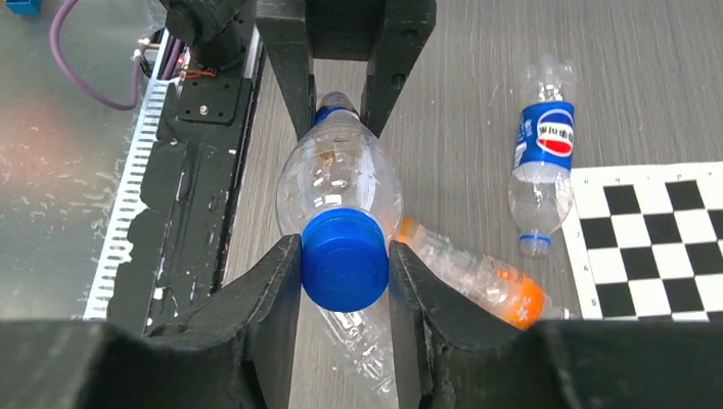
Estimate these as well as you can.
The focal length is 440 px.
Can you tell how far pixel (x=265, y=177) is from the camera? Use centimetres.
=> 51.1 centimetres
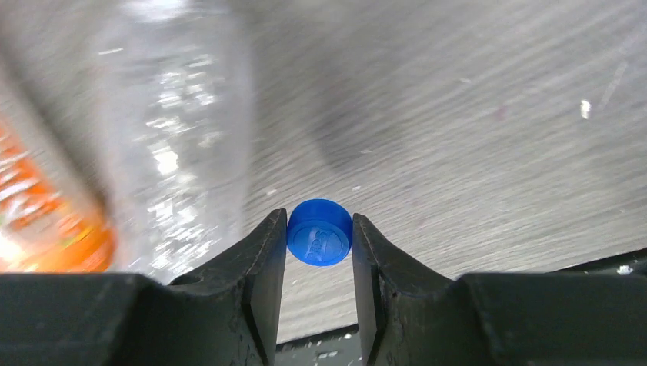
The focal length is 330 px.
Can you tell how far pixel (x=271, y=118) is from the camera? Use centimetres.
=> 17.0 centimetres
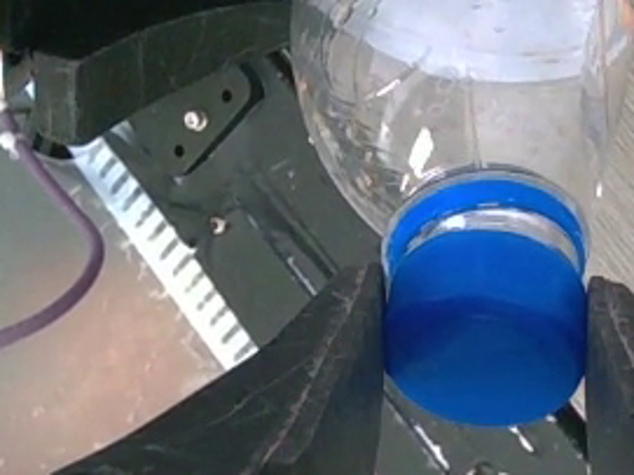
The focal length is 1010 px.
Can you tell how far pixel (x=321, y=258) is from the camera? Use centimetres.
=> 49.2 centimetres
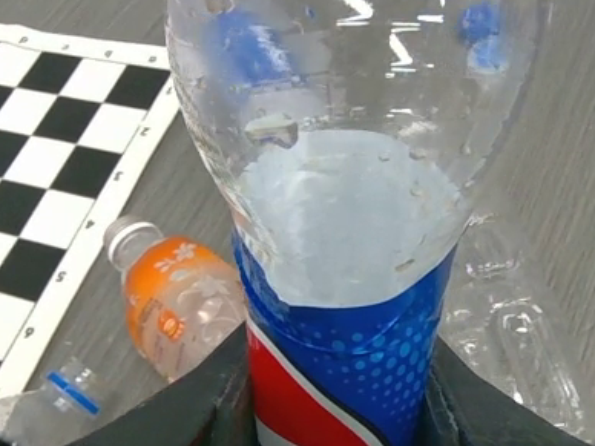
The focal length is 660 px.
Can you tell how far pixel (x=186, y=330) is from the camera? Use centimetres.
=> 30.0 centimetres
